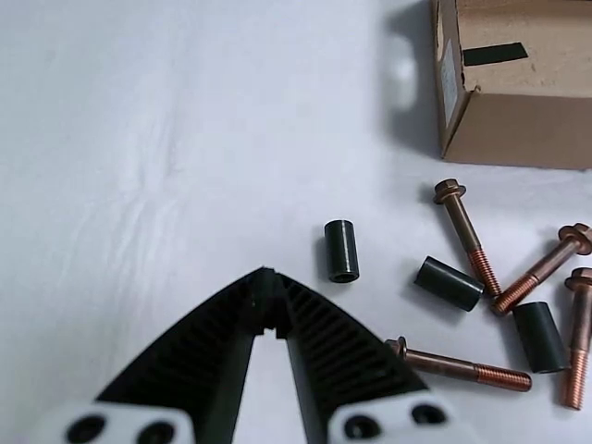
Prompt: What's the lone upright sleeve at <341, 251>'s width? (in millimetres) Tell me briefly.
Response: The lone upright sleeve at <341, 251> is approximately 18mm in width.

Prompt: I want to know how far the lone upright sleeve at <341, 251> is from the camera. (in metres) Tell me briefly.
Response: The lone upright sleeve at <341, 251> is at a depth of 0.247m.

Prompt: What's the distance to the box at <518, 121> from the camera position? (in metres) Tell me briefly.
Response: The box at <518, 121> is at a depth of 0.247m.

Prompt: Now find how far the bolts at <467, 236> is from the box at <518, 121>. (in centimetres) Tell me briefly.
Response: Straight-line distance, the box at <518, 121> to the bolts at <467, 236>: 7.3cm.

